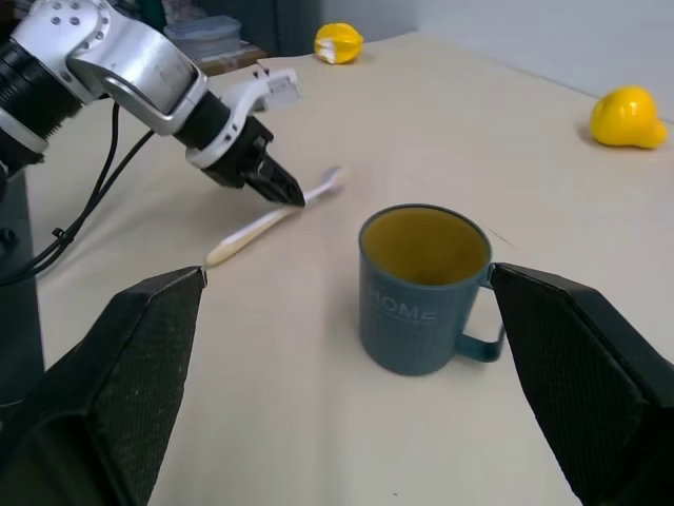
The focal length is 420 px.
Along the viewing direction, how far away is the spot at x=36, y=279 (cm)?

34.7 cm or so.

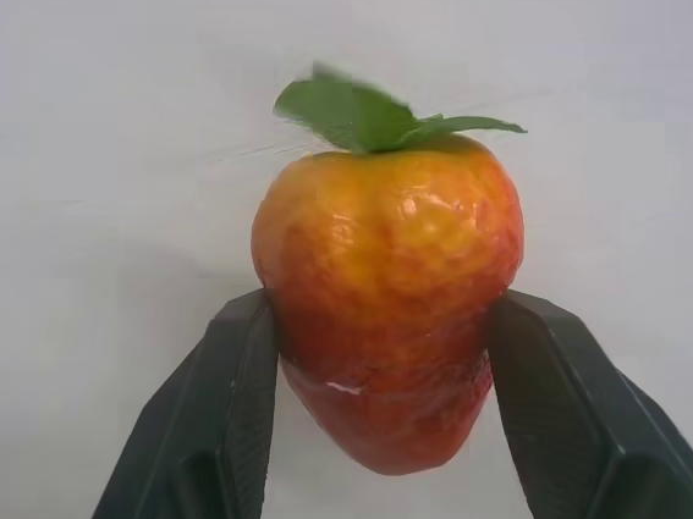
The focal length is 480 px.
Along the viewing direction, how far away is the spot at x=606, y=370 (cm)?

6.7 cm or so.

